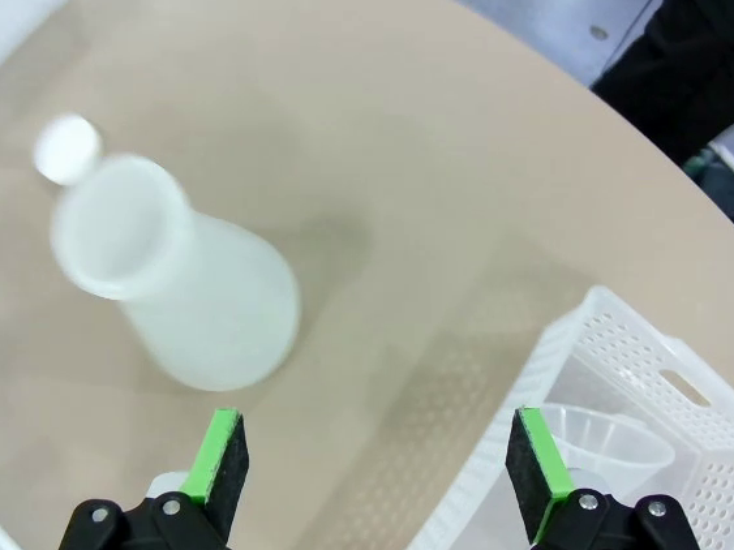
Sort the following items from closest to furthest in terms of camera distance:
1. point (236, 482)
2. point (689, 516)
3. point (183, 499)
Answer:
1. point (183, 499)
2. point (236, 482)
3. point (689, 516)

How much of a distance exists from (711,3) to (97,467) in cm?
94.1

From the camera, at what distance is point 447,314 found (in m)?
0.313

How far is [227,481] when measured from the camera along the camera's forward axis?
0.108 meters

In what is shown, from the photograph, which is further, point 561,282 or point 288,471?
point 561,282

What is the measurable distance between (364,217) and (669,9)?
704 mm

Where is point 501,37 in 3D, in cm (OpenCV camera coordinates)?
(11.9, -21.1, 37.2)

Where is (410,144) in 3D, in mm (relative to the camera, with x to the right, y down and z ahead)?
(32, -96, 338)

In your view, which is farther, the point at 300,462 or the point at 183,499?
the point at 300,462

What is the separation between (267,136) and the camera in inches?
13.00

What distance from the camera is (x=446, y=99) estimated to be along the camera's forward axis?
1.148 ft

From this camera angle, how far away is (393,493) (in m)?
0.284

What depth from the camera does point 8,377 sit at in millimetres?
277

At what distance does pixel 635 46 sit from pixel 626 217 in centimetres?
58.4

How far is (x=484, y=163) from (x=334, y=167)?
11.1cm

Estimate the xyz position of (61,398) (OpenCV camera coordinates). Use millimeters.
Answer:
(-216, 86, 279)

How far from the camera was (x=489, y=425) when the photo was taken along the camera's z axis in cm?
29.8

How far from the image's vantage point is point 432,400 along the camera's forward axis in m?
0.299

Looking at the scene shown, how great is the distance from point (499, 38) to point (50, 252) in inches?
16.09

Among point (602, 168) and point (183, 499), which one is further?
point (602, 168)

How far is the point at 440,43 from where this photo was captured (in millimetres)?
363

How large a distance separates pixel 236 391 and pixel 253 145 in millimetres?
173

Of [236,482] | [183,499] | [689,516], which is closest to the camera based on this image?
[183,499]
